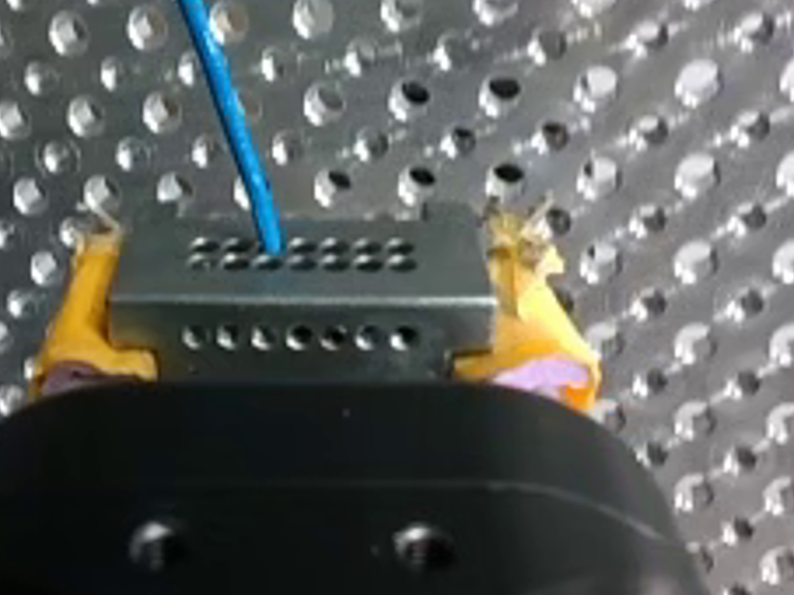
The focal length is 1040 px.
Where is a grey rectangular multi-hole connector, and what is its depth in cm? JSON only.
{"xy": [355, 309], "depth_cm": 11.7}
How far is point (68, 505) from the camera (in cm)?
7.7
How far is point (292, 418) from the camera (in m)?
0.084
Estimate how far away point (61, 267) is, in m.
0.276
